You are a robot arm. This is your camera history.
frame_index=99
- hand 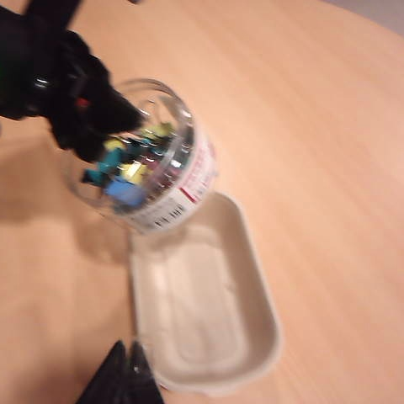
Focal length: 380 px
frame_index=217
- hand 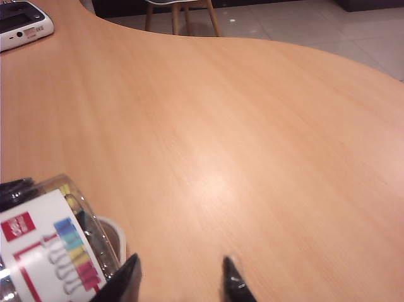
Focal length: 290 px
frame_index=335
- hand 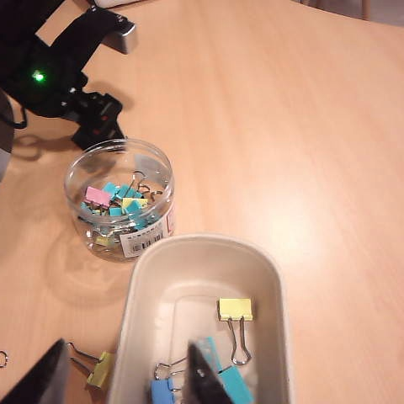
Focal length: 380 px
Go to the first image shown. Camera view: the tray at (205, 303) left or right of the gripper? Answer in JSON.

{"value": "right"}

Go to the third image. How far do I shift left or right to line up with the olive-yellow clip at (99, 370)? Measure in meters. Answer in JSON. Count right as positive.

{"right_m": -0.039}

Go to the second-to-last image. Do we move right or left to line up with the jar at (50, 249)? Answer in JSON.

{"value": "left"}

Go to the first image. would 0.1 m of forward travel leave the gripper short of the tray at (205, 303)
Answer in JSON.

{"value": true}

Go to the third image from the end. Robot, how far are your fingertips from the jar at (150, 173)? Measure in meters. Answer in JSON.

{"value_m": 0.179}

